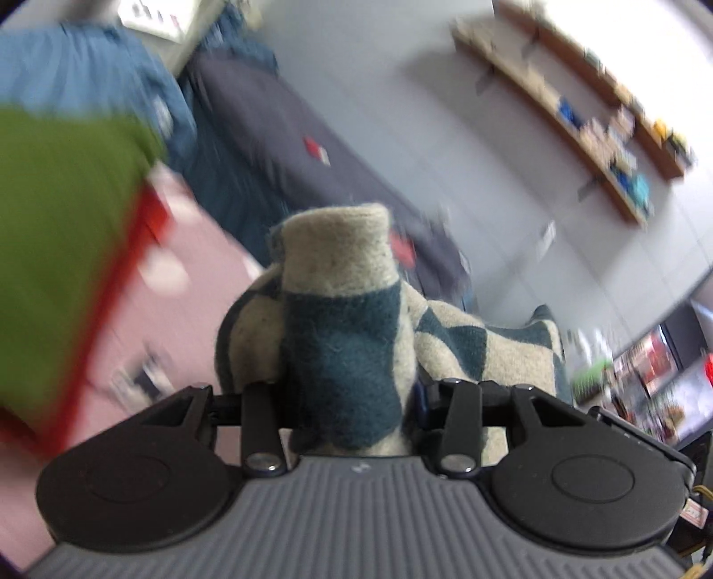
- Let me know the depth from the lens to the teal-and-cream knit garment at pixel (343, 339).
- From the viewpoint of this photo, the teal-and-cream knit garment at pixel (343, 339) is 9.1 centimetres away.
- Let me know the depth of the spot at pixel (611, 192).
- From the viewpoint of this photo, the spot at pixel (611, 192) is 108.6 centimetres away.
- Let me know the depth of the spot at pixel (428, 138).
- From the viewpoint of this photo, the spot at pixel (428, 138) is 136.9 centimetres away.
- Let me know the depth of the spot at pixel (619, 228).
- From the viewpoint of this photo, the spot at pixel (619, 228) is 110.5 centimetres away.
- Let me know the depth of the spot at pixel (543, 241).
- From the viewpoint of this photo, the spot at pixel (543, 241) is 126.7 centimetres away.
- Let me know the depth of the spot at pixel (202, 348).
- From the viewpoint of this photo, the spot at pixel (202, 348) is 45.4 centimetres away.
